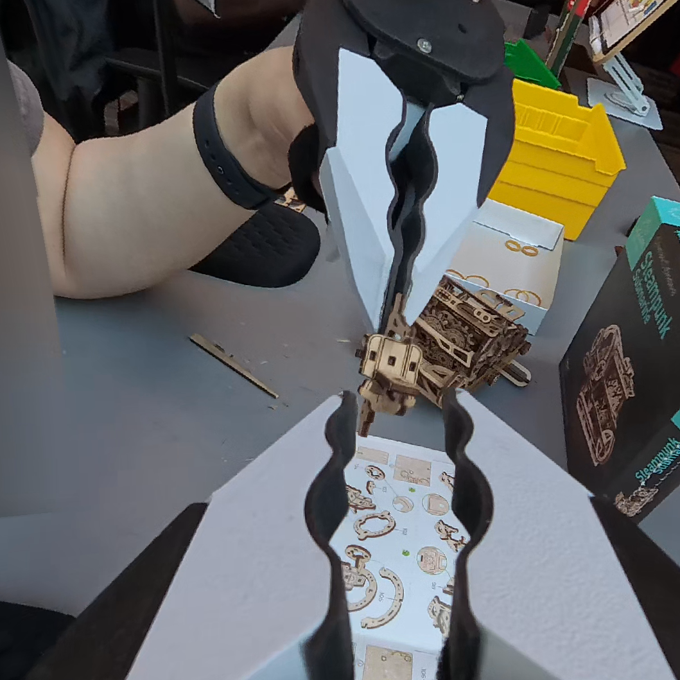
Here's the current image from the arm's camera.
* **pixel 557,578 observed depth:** 6.9 cm
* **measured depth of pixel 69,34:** 125.6 cm
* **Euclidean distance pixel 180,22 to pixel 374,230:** 108.7 cm
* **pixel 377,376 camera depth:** 16.9 cm
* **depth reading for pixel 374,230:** 18.8 cm
